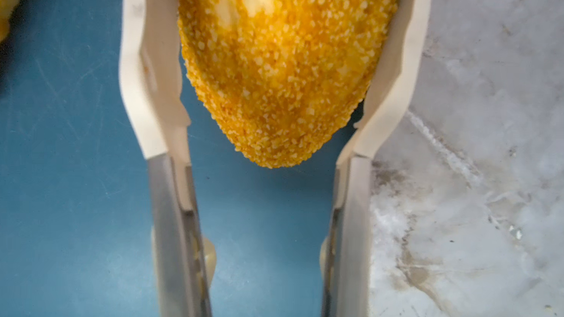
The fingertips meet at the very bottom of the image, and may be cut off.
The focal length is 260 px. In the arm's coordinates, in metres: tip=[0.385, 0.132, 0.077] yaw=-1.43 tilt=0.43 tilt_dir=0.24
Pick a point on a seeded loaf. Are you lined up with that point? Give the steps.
Seeded loaf: at (286, 71)
Where the gripper would land: (271, 247)
Offset right in the picture: about 0.007 m
Offset up in the picture: about 0.078 m
Picture right, in the arm's axes = (cos(yaw), sin(yaw)) = (cos(-1.43), sin(-1.43)) = (0.140, -0.990)
Picture up, in the arm's axes = (-sin(yaw), cos(yaw)) = (0.990, 0.140)
Move = offset right * picture right + offset up * picture up = 0.007 * (0.140, -0.990) + 0.078 * (0.990, 0.140) = (0.078, 0.004) m
Goal = tip + move = (0.385, 0.132) + (0.078, 0.004) = (0.463, 0.136) m
Distance to move = sqrt(0.078^2 + 0.004^2) = 0.078 m
Lined up (within 0.02 m)? 0.078 >= 0.02, so no
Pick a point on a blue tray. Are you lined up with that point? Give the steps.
Blue tray: at (48, 229)
Where the gripper would land: (271, 247)
Offset right in the picture: about -0.131 m
Offset up in the picture: about 0.009 m
Picture right, in the arm's axes = (cos(yaw), sin(yaw)) = (cos(-1.43), sin(-1.43)) = (0.140, -0.990)
Picture up, in the arm's axes = (-sin(yaw), cos(yaw)) = (0.990, 0.140)
Move = offset right * picture right + offset up * picture up = -0.131 * (0.140, -0.990) + 0.009 * (0.990, 0.140) = (-0.009, 0.131) m
Goal = tip + move = (0.385, 0.132) + (-0.009, 0.131) = (0.376, 0.263) m
Distance to move = sqrt((-0.009)^2 + 0.131^2) = 0.131 m
Lined up (within 0.02 m)? 0.131 >= 0.02, so no
